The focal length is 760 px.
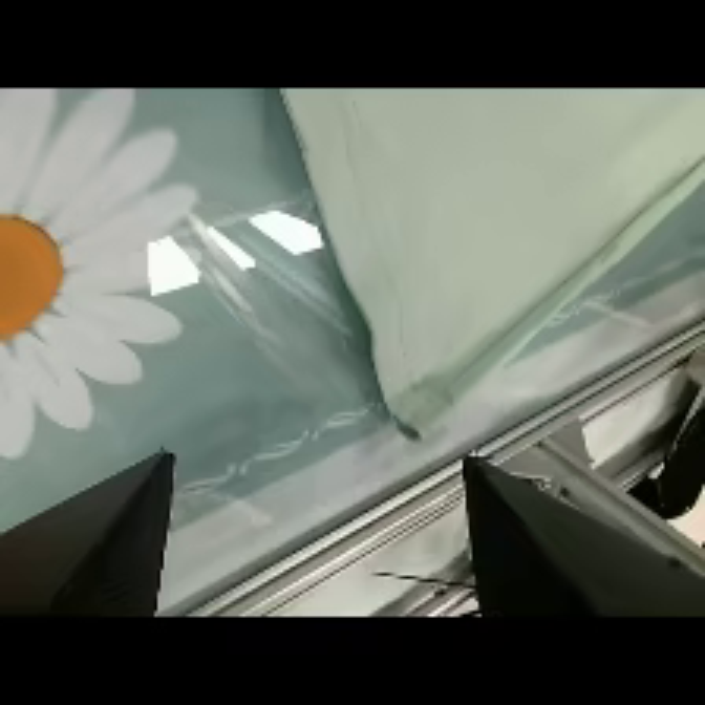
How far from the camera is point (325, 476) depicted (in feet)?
1.11

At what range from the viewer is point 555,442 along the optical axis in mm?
428

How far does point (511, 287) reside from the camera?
350mm

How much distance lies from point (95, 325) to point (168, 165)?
0.05 m

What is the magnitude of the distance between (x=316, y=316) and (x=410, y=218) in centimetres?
5.1

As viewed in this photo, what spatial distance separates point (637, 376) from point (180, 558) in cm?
33.0

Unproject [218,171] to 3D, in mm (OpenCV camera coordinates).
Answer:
(-32, -56, 219)

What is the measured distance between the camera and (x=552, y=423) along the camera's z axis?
1.453ft

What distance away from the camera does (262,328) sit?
263 millimetres

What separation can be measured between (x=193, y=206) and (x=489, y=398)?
0.23m

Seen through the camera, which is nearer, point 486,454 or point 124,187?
point 124,187

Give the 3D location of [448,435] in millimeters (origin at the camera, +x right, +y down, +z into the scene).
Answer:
(62, 37, 391)

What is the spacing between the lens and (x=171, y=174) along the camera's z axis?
0.688 ft

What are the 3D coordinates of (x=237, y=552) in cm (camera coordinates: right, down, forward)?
(-3.9, 8.1, 32.7)

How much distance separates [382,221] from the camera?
10.75 inches

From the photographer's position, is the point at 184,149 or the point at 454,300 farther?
the point at 454,300

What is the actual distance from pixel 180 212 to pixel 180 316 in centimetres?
3.5

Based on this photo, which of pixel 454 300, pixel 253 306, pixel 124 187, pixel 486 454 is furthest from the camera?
pixel 486 454

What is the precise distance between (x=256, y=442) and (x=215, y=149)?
0.12 m

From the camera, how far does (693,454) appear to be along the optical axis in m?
0.59

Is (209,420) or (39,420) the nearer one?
(39,420)

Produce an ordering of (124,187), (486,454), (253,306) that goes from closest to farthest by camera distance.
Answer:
(124,187) → (253,306) → (486,454)

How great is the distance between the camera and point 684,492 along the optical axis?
59.7 cm
